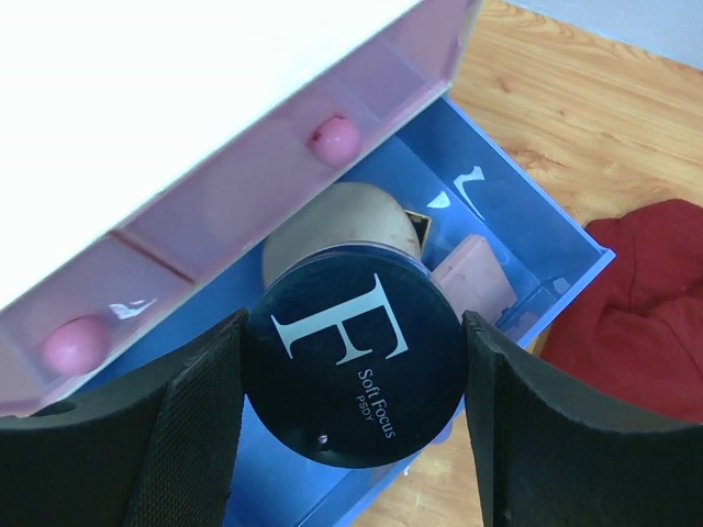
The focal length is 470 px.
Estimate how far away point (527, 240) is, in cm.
26.5
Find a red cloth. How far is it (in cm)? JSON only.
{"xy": [701, 332], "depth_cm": 34.6}
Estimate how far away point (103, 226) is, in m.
0.12
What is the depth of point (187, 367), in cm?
9.5
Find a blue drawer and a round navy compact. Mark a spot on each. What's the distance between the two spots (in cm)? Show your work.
Blue drawer: at (438, 165), depth ≈ 28.7 cm
Round navy compact: at (354, 351), depth ≈ 12.8 cm
Offset across the image ≈ 9.3 cm
Depth offset = 28.7 − 12.8 = 15.9 cm
Straight-line distance = √(offset across the image² + depth offset²) = √(9.3² + 15.9²) = 18.4 cm
